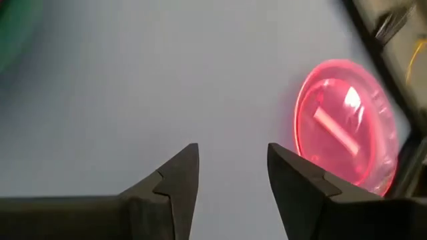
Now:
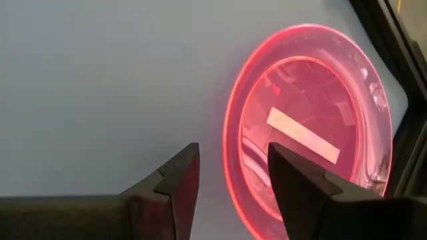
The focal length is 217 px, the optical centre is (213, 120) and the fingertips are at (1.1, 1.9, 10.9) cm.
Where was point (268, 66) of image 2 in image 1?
[317, 81]
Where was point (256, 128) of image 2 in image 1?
[309, 119]
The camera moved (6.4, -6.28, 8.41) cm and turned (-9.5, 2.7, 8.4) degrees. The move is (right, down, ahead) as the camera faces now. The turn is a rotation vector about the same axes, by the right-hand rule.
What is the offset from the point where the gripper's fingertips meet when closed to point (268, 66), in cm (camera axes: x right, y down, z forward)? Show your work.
Match in image 1: (317, 81)
Lens distortion: small
Corrected for the turn = (317, 81) rotated by (9.5, -2.7, -8.4) degrees = (300, 29)
Parallax in y = 29 - 66 = -37 px
Pixels from centre = 29 - 120 = -91 px
Depth = (focal length * move down - pixels from centre * move ahead) / parallax = (217 * (-6.28) - (-91) * 8.41) / (-37) = (-1362.76 - (-765.31)) / (-37) = -597.45 / (-37) = 16.1 cm
Right of the camera = (x - centre x) * depth / focal length = (268 - 213) * 16.1 / 217 = 4.1 cm
Down from the camera = (y - centre y) * depth / focal length = (66 - 120) * 16.1 / 217 = -4.0 cm
From the fingertips = (right, down, depth) - fingertips = (4.1, -4.0, 16.1) - (1.1, 1.9, 10.9) = (3.0, -5.9, 5.2) cm
Is that point where the fingertips would close? no
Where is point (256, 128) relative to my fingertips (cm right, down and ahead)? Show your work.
Match in image 1: (309, 119)
Lens distortion: small
Corrected for the turn = (309, 119) rotated by (9.5, -2.7, -8.4) degrees = (295, 70)
Parallax in y = 70 - 128 = -58 px
Pixels from centre = 70 - 120 = -50 px
Depth = (focal length * move down - pixels from centre * move ahead) / parallax = (217 * (-6.28) - (-50) * 8.41) / (-58) = (-1362.76 - (-420.5)) / (-58) = -942.26 / (-58) = 16.2 cm
Right of the camera = (x - centre x) * depth / focal length = (256 - 213) * 16.2 / 217 = 3.2 cm
Down from the camera = (y - centre y) * depth / focal length = (128 - 120) * 16.2 / 217 = 0.6 cm
From the fingertips = (right, down, depth) - fingertips = (3.2, 0.6, 16.2) - (1.1, 1.9, 10.9) = (2.1, -1.3, 5.3) cm
Is that point where the fingertips would close? no
